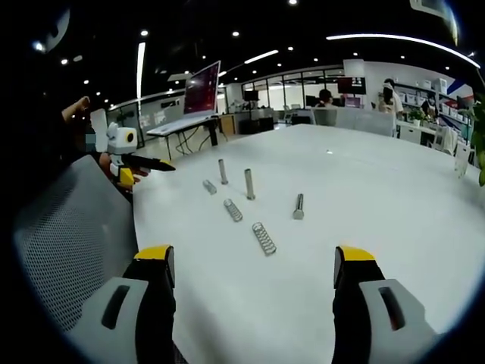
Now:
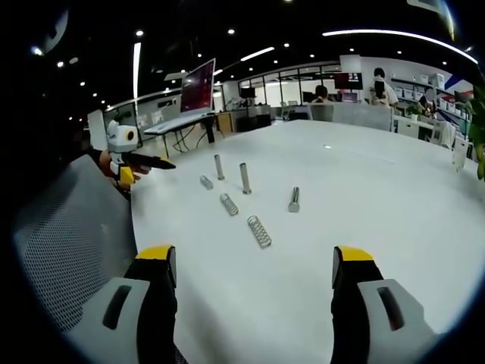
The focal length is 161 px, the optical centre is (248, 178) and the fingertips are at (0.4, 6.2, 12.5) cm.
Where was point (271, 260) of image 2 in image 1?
[274, 267]
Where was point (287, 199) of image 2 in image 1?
[292, 206]
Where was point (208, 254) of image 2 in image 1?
[210, 259]
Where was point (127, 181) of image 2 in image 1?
[127, 183]
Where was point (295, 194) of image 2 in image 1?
[299, 201]
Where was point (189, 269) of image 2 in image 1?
[189, 273]
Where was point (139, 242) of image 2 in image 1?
[140, 243]
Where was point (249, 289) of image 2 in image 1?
[252, 295]
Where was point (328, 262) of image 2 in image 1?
[330, 266]
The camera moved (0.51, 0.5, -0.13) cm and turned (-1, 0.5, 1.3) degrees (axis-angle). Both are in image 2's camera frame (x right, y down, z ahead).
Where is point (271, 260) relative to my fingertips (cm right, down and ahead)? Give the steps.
Same point in image 1: (274, 267)
Lens distortion: too large to triangulate
Estimated depth ≈ 16.4 cm
Right of the camera ≈ 2.6 cm
Down from the camera ≈ 9.2 cm
From the fingertips = (right, down, depth) - fingertips = (2.6, 9.2, 16.4) - (0.4, 6.2, 12.5) = (2.2, 3.0, 3.9) cm
If I closed now, would that point be between the fingertips? no
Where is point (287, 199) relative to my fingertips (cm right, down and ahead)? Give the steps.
Same point in image 1: (292, 206)
Lens distortion: small
Corrected for the turn = (292, 206) rotated by (1, -0.5, -1.3) degrees = (291, 202)
Disparity in x = 291 - 287 = 4 px, too small to triangulate
Estimated depth ≈ 26.7 cm
Right of the camera ≈ 6.7 cm
Down from the camera ≈ 3.5 cm
From the fingertips = (right, down, depth) - fingertips = (6.7, 3.5, 26.7) - (0.4, 6.2, 12.5) = (6.3, -2.7, 14.2) cm
If I closed now, would that point be between the fingertips? no
